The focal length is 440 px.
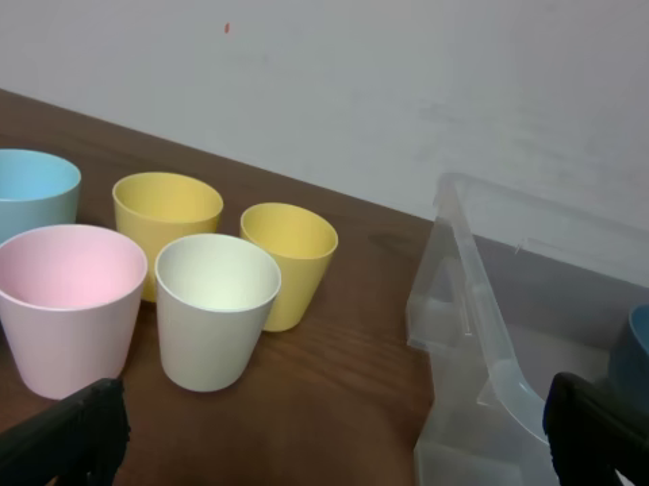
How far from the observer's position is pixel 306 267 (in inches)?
12.41

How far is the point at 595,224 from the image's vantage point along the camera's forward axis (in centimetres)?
39.2

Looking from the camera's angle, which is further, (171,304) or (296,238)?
(296,238)

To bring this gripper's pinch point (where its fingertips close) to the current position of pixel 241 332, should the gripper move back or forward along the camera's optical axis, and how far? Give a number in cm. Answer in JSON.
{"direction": "forward", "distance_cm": 16.2}

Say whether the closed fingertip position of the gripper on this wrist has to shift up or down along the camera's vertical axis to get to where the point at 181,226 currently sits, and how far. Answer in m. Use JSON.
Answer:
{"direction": "up", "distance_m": 0.045}

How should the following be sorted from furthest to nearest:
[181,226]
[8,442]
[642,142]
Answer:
[642,142], [181,226], [8,442]

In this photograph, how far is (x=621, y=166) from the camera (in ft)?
1.825

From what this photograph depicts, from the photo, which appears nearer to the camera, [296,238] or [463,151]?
[296,238]

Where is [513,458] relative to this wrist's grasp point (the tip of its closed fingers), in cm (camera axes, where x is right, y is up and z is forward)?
(8.6, -6.4, 10.2)

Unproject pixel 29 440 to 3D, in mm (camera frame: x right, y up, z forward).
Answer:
(-45, -30, 67)

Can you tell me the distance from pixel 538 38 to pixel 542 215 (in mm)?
245

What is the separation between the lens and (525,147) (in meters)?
0.565

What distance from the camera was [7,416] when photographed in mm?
243

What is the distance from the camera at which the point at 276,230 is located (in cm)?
36.5

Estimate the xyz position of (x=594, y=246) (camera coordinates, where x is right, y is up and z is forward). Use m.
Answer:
(0.248, -0.003, 0.399)

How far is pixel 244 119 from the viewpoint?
608mm

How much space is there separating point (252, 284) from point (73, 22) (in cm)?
51.4

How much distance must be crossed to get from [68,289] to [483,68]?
19.55 inches

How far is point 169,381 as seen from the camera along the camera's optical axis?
29.1 centimetres

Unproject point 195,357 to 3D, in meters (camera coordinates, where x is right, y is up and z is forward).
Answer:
(-0.078, -0.069, 0.265)

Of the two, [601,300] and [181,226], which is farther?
[601,300]

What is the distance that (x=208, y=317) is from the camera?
0.785ft

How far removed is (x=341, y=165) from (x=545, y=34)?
29.0cm

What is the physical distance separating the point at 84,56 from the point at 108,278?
1.534ft

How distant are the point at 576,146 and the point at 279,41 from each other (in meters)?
0.400

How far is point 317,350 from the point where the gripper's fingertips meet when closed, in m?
0.264

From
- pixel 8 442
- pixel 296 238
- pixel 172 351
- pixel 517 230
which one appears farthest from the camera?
pixel 517 230
